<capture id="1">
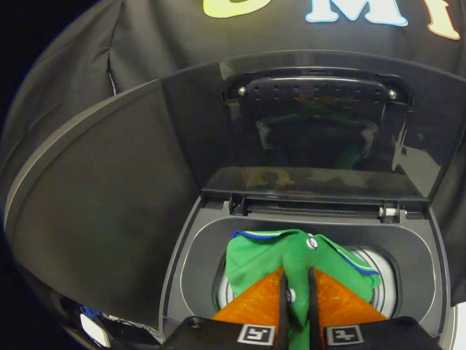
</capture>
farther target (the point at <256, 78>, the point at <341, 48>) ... point at <341, 48>
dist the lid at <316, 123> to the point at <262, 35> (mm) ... 647
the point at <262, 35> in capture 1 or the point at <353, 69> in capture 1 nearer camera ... point at <353, 69> in capture 1
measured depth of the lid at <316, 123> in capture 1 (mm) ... 206
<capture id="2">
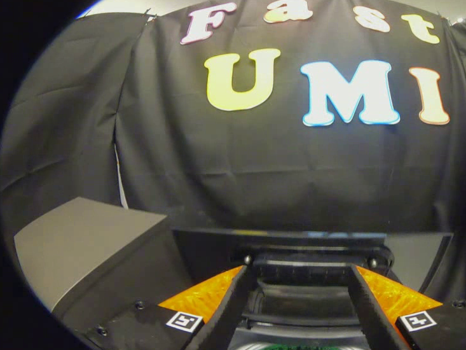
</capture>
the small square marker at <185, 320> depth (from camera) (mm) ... 70
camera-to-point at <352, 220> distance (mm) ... 668
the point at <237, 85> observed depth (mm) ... 794
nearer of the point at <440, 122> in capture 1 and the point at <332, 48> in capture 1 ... point at <440, 122> in capture 1
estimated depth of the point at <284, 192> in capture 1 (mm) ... 296
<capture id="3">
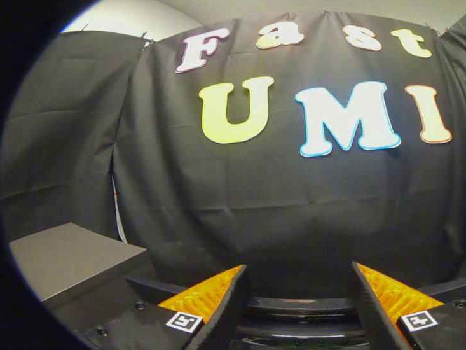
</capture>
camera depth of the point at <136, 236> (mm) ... 895
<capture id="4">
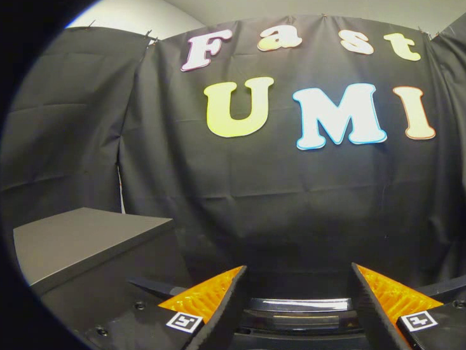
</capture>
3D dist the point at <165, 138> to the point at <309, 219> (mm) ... 776
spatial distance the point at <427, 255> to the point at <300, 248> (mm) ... 602
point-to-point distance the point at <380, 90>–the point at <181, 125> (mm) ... 899
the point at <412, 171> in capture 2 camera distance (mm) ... 547
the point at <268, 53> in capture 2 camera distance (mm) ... 724
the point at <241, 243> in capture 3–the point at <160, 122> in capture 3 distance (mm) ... 699
